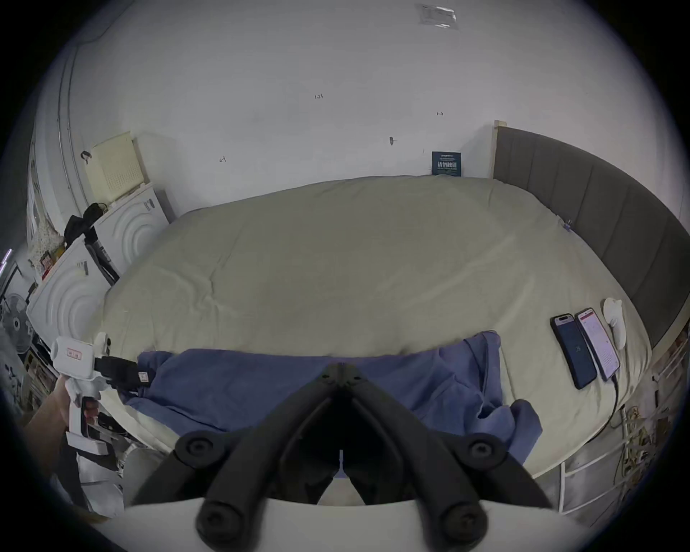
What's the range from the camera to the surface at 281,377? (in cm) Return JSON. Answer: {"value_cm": 25.6}
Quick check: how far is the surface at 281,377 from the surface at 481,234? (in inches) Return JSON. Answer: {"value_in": 21.2}
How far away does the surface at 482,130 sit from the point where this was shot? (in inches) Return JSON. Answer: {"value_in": 29.8}
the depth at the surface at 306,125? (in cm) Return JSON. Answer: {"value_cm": 85.0}
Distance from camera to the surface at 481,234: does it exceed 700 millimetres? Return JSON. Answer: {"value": false}
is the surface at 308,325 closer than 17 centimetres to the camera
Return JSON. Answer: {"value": false}
